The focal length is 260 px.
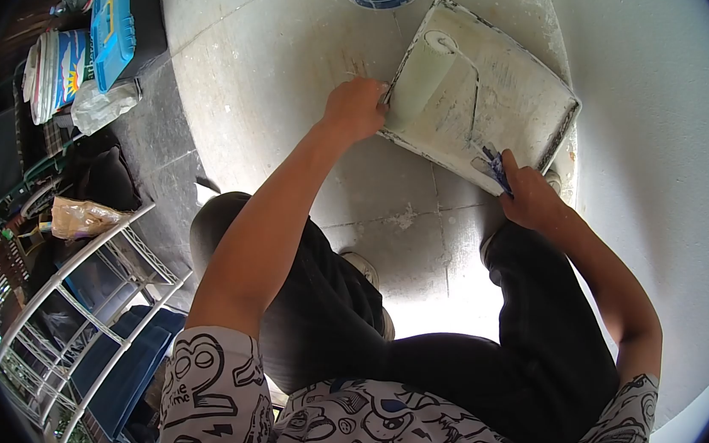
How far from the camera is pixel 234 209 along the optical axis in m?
0.305

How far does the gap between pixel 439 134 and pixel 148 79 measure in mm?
899

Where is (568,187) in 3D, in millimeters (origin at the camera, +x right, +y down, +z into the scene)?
(509, -75, 464)

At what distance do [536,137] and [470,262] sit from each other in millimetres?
352

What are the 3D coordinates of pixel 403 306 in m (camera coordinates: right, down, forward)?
(0.144, 0.255, 0.748)

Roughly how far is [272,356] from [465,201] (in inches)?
19.24

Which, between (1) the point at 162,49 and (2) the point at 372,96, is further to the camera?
(1) the point at 162,49

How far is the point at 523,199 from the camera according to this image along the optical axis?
30.9 centimetres

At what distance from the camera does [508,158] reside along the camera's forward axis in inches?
13.10

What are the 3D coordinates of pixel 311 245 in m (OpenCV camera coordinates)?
(-0.059, 0.033, 0.353)

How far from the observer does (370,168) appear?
0.562m

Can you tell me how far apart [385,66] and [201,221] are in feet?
1.390

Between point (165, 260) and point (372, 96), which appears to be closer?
point (372, 96)

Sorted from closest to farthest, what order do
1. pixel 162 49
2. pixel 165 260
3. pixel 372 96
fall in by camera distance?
1. pixel 372 96
2. pixel 162 49
3. pixel 165 260

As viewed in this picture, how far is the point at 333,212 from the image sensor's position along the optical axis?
24.92 inches

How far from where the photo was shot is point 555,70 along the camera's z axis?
354 millimetres

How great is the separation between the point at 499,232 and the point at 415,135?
27.3 cm

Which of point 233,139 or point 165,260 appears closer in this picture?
point 233,139

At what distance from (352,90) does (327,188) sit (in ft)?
1.003

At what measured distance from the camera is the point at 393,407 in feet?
0.704

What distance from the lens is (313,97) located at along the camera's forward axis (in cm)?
50.5

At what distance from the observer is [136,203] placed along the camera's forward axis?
32.33 inches

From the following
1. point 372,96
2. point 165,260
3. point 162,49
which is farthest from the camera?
point 165,260
